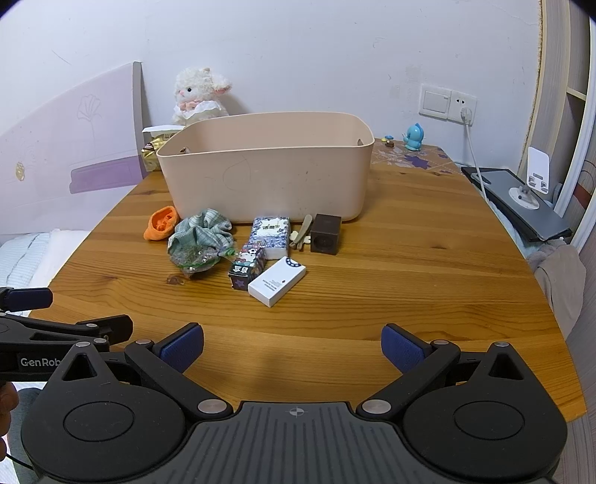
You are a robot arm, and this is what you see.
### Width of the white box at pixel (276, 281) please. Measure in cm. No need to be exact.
That'd be about 3 centimetres.

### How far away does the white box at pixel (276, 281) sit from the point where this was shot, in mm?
Roughly 291 millimetres.

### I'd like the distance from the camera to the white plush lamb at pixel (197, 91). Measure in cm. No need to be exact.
Depth: 56 centimetres.

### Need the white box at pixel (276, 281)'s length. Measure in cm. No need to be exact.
My estimate is 6 centimetres.

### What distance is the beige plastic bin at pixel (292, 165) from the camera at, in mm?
Close to 315 millimetres.

